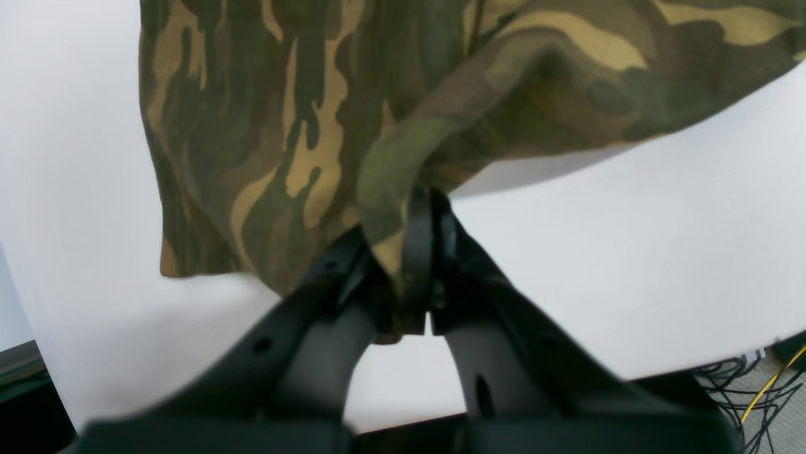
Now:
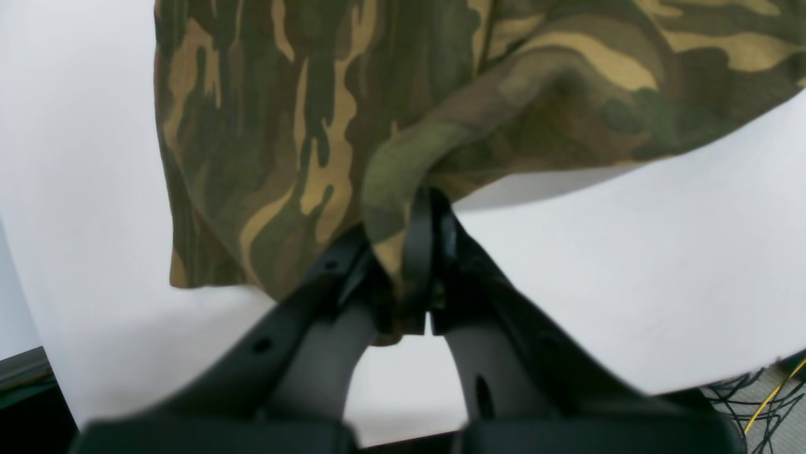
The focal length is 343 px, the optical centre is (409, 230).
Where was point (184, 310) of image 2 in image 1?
[178, 306]
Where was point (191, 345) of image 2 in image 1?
[186, 341]
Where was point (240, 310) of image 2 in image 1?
[235, 300]
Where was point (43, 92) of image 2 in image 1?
[29, 82]
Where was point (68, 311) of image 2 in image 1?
[61, 308]
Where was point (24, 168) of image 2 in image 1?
[12, 161]
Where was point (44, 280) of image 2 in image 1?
[35, 276]
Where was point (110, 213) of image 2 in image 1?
[101, 207]
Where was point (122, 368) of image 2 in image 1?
[117, 365]
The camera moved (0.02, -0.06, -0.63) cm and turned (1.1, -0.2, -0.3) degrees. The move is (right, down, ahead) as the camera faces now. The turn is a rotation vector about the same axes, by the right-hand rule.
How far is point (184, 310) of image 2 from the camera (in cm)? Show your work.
Match in image 1: (178, 306)
Lens distortion: small
With the camera's turn undone = (178, 306) rotated by (-1.1, 0.2, 0.3) degrees = (178, 312)
Parallax in x = 178 − 184 = -6 px, too small to triangulate
Depth by eye ≈ 24.9 cm
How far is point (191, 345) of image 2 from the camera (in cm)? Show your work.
Match in image 1: (186, 341)
Lens distortion: small
With the camera's turn undone = (186, 341) rotated by (-1.1, 0.2, 0.3) degrees = (186, 347)
Parallax in x = 186 − 191 = -5 px, too small to triangulate
Depth by eye ≈ 25.2 cm
